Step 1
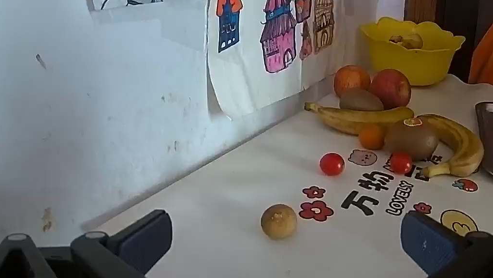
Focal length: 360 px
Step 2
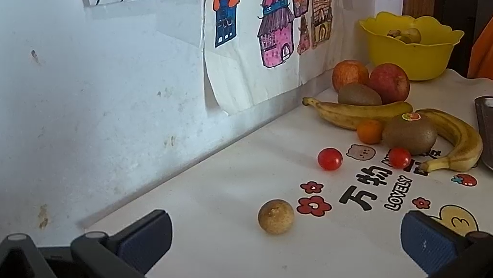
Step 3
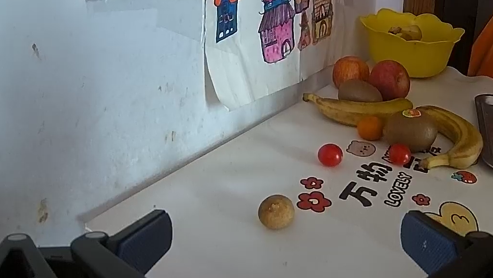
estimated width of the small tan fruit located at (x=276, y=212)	1 inch.
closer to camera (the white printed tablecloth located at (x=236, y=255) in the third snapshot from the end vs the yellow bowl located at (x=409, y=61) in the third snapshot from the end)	The white printed tablecloth.
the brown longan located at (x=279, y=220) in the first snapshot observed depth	11 inches.
